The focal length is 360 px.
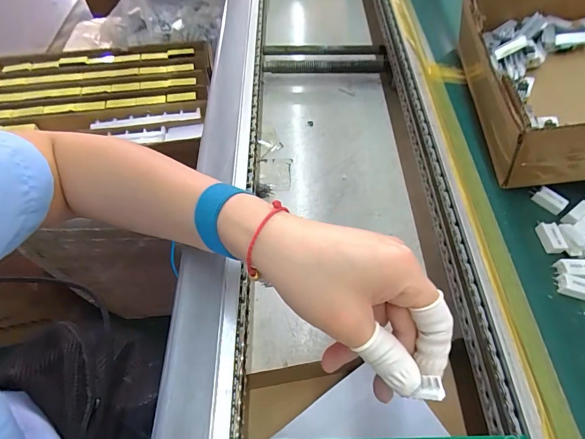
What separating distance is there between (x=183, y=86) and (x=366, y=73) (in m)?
0.29

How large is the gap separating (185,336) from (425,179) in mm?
289

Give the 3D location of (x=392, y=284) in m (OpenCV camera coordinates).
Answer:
(0.051, 0.033, 0.180)

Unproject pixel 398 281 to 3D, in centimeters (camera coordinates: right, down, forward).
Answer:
(5.3, 3.1, 17.9)

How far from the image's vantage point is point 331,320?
7.26 inches

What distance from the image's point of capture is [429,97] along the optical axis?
40.8cm

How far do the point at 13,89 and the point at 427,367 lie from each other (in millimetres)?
721

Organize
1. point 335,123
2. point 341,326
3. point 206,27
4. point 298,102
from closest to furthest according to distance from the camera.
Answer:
1. point 341,326
2. point 335,123
3. point 298,102
4. point 206,27

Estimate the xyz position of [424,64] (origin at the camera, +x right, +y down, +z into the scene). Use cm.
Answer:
(15.5, -18.2, 42.2)

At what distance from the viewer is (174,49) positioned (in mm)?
633

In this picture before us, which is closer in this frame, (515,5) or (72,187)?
(72,187)

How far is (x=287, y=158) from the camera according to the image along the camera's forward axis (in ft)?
1.65

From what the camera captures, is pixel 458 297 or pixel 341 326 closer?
pixel 341 326

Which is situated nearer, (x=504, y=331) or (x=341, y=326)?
(x=341, y=326)

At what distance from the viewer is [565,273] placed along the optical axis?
0.27m

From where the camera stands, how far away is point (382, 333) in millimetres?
191

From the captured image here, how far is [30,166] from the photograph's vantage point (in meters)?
0.25

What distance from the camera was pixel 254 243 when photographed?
19.6cm

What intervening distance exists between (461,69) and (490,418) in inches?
14.52

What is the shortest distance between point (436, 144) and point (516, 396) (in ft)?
0.79

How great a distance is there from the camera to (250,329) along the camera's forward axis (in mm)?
374

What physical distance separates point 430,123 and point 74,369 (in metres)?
0.44

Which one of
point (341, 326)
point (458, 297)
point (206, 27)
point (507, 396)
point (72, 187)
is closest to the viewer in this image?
point (341, 326)
